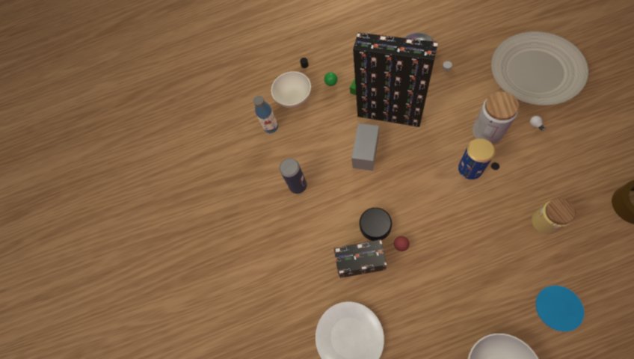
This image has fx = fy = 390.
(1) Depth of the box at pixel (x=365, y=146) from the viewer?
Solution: Roughly 1073 mm.
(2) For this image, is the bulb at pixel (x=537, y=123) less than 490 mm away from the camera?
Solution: nope
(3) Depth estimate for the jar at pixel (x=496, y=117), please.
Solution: It's 981 mm away.
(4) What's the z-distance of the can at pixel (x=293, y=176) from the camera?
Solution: 1002 mm, roughly.
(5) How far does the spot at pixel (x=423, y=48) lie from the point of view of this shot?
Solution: Around 889 mm.
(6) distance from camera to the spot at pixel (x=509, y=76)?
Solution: That's 1169 mm.
